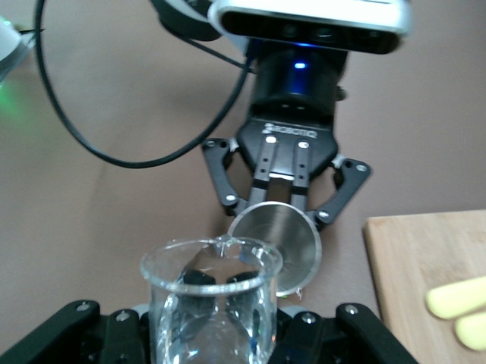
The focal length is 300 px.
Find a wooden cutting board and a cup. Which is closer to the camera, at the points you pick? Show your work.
Wooden cutting board: pixel (419, 253), depth ≈ 25.9 cm
Cup: pixel (213, 306), depth ≈ 10.6 cm
Comparison: 10.6 < 25.9
Closer: cup
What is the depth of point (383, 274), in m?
0.255
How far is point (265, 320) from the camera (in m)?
0.112
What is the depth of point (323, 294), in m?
0.271
